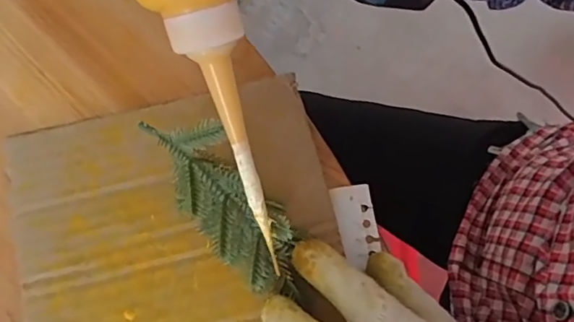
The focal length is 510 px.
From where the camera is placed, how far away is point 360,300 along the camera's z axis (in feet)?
0.74

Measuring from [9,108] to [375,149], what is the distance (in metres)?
0.40

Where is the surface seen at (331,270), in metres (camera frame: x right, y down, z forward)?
(0.021, 0.052, 0.237)

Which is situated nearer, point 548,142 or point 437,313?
point 437,313

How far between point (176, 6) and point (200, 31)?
12mm

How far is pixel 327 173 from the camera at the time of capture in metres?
0.28

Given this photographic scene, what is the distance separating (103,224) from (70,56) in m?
0.11

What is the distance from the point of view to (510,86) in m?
1.08

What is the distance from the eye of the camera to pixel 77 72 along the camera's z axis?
11.78 inches

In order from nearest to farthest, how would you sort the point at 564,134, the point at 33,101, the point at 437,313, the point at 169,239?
the point at 437,313 → the point at 169,239 → the point at 33,101 → the point at 564,134

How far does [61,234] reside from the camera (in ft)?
0.87

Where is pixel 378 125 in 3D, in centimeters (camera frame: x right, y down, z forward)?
(10.6, -4.1, 58.4)

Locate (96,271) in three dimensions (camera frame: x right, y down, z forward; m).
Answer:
(-0.098, 0.057, 0.261)

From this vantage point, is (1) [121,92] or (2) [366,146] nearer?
(1) [121,92]

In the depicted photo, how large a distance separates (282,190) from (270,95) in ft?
0.19

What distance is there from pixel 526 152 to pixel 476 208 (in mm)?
68

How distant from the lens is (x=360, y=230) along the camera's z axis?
0.892 ft

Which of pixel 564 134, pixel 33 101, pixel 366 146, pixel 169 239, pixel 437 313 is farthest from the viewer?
pixel 366 146

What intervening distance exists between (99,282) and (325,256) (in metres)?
0.12

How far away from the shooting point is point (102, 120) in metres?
0.28

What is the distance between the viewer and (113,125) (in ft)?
0.93

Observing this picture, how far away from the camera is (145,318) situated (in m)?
0.26

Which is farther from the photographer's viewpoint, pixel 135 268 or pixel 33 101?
pixel 33 101
